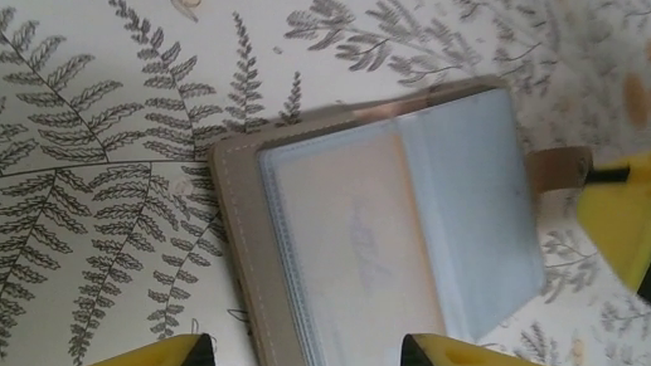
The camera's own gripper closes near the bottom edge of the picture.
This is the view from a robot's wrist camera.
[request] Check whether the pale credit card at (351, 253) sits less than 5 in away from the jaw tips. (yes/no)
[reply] yes
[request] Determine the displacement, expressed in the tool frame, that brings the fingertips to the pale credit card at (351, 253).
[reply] right 0.6 in, down 0.8 in, forward 2.6 in
